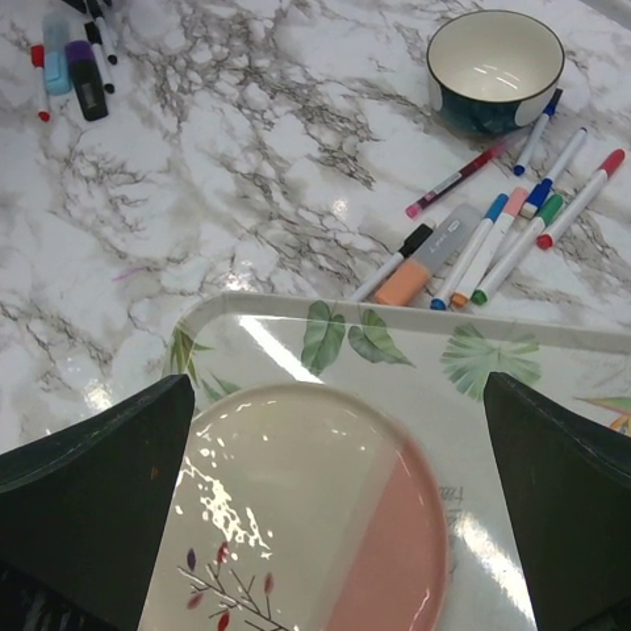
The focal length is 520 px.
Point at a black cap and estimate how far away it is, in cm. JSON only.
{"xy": [413, 242], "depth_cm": 41.8}
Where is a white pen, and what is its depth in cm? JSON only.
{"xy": [542, 189], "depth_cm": 43.5}
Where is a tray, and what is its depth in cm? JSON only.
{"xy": [420, 364], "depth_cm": 38.1}
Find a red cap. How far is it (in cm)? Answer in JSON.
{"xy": [36, 51], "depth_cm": 54.8}
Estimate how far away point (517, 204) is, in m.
0.428
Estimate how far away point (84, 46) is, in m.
0.543
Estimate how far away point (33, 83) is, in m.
0.544
